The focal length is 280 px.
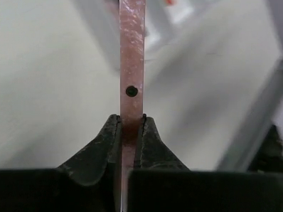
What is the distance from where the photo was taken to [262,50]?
574mm

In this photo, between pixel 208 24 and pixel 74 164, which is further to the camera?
pixel 208 24

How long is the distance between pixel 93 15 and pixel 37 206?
27.8cm

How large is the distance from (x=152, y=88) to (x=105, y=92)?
0.073 m

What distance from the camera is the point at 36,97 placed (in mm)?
249

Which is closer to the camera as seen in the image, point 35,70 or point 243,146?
point 35,70

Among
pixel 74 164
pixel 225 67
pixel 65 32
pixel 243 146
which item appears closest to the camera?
pixel 74 164

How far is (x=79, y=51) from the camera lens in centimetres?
27.9

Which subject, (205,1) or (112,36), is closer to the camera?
(112,36)

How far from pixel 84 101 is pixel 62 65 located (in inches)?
1.65

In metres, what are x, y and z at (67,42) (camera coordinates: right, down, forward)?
(-0.072, -0.062, 0.271)

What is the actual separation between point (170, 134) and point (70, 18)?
7.59 inches

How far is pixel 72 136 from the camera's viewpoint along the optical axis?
27.5 cm

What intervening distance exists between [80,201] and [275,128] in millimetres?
605

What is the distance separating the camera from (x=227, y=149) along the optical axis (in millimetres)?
473

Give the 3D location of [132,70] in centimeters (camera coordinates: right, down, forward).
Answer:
(-0.4, -1.7, 13.3)

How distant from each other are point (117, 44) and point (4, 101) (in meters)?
0.133

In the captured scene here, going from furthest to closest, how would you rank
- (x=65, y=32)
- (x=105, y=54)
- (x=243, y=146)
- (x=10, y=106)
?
1. (x=243, y=146)
2. (x=105, y=54)
3. (x=65, y=32)
4. (x=10, y=106)

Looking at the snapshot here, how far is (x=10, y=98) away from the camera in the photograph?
23.4 cm

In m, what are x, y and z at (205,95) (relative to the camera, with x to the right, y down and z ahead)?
(0.100, -0.016, 0.431)

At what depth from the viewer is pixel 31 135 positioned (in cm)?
24.6

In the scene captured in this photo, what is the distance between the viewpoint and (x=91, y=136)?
29.0 cm

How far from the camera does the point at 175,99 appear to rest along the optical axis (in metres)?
0.382
